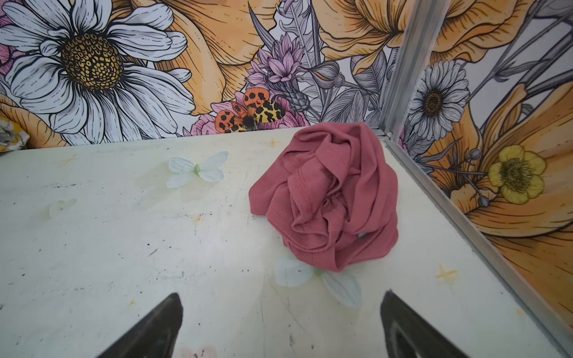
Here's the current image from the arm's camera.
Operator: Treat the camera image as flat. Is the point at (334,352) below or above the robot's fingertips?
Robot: below
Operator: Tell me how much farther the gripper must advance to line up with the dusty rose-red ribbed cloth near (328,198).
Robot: 116 mm
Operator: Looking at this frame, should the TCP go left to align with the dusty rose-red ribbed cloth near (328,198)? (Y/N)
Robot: N
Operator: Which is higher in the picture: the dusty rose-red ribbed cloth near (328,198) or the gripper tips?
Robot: the dusty rose-red ribbed cloth near (328,198)
